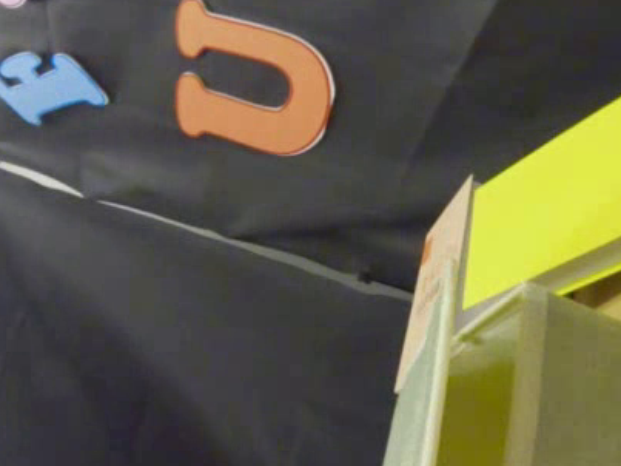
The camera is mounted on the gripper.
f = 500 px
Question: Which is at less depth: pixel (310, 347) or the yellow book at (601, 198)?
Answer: The yellow book at (601, 198) is closest.

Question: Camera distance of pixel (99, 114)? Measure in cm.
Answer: Maybe 86.9 centimetres.

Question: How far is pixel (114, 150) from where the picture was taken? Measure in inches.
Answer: It's 37.2 inches away.

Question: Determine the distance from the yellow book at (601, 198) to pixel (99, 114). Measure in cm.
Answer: It comes to 85.4 centimetres.

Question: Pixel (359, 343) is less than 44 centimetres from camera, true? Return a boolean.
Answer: False

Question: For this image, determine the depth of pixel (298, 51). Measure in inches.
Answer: I'd say 24.3 inches.

